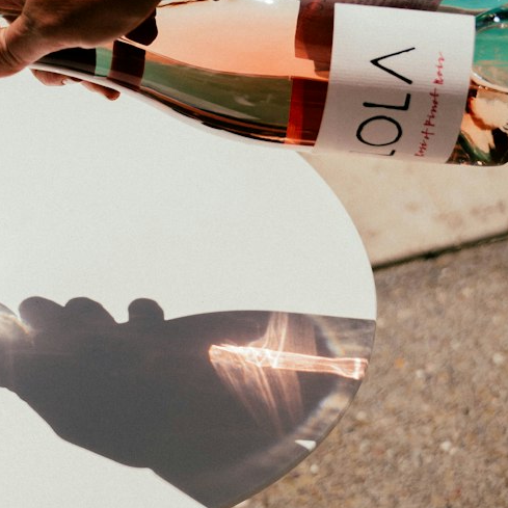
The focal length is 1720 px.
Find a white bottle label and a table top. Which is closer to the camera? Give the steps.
White bottle label: at (397, 82), depth ≈ 81.4 cm
Table top: at (50, 339), depth ≈ 90.9 cm
Comparison: 81.4 < 90.9
Closer: white bottle label
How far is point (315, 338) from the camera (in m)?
0.914
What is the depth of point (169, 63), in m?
0.938
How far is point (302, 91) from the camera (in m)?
0.896
